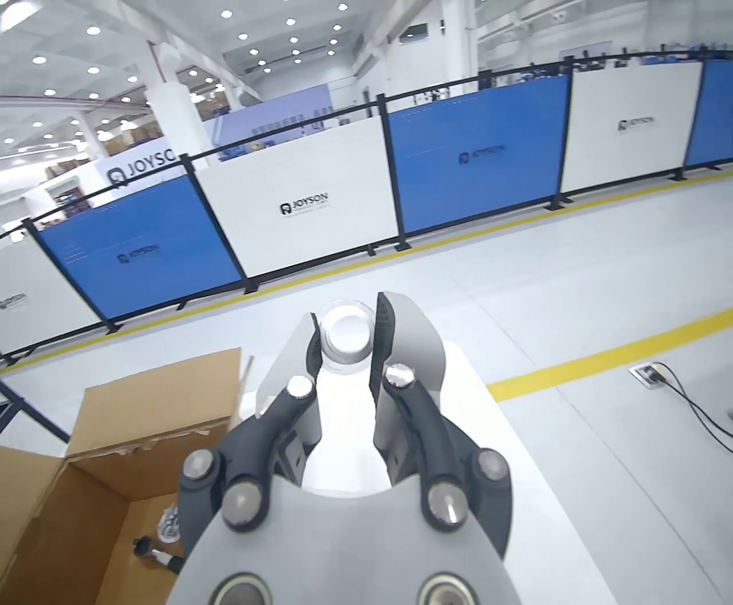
Looking at this photo, what's the depth of the surface at (473, 122) (feet)?
Answer: Approx. 6.6ft
Looking at this photo, what's the depth of the surface at (339, 178) (feet)?
Answer: Approx. 7.1ft
Looking at this photo, what's the depth of the surface at (405, 187) (feet)?
Answer: Approx. 7.4ft
Looking at this photo, what's the depth of the surface at (148, 458) (feet)?
Answer: Approx. 1.3ft
